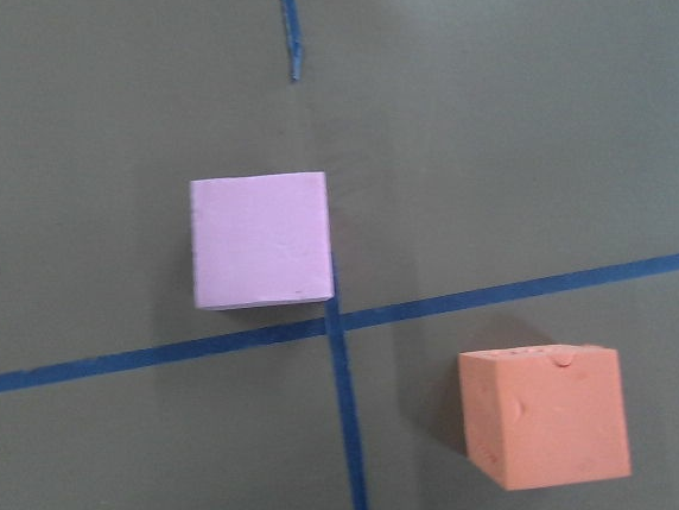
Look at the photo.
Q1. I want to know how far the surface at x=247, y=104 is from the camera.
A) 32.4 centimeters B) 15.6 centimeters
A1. A) 32.4 centimeters

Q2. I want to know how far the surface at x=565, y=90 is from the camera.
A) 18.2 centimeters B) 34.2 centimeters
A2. B) 34.2 centimeters

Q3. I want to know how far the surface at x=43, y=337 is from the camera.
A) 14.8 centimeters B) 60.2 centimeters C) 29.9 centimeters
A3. C) 29.9 centimeters

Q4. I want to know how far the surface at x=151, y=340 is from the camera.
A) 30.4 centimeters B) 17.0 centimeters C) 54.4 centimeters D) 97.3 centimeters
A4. A) 30.4 centimeters

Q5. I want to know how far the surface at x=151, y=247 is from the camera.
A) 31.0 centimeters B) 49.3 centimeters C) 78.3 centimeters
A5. A) 31.0 centimeters

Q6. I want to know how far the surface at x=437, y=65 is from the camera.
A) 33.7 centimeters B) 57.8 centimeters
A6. A) 33.7 centimeters

